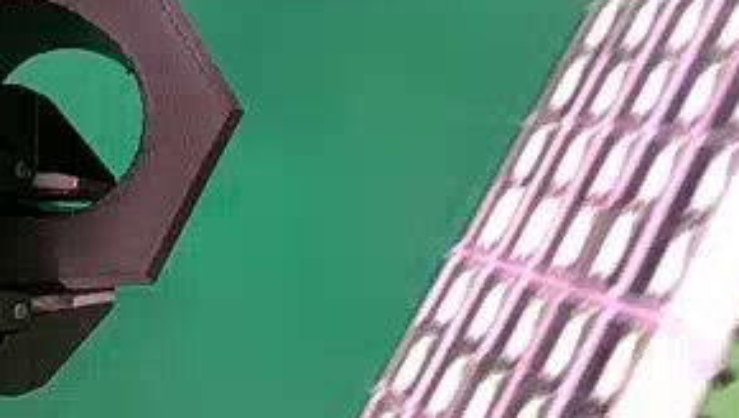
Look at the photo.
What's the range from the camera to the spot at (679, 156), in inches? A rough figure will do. 19
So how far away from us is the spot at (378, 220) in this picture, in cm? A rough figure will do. 53
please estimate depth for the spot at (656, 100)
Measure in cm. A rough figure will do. 53
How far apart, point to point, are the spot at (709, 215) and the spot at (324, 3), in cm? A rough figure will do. 35
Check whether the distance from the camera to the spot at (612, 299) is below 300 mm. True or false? False
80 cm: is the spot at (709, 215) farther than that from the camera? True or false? False
